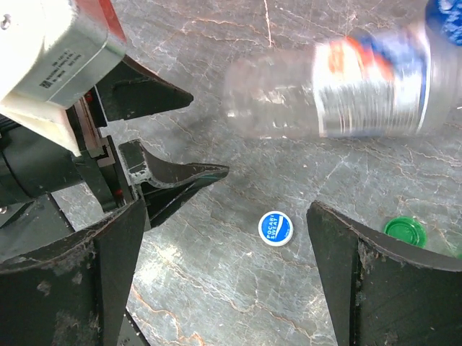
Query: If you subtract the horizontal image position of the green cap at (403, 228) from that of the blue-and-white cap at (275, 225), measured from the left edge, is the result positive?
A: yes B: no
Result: B
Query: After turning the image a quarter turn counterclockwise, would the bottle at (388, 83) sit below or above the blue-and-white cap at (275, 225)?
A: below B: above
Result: B
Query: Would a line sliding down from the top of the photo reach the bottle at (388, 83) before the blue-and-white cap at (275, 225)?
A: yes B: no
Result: A
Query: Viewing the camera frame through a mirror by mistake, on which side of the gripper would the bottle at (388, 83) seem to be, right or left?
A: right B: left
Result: B
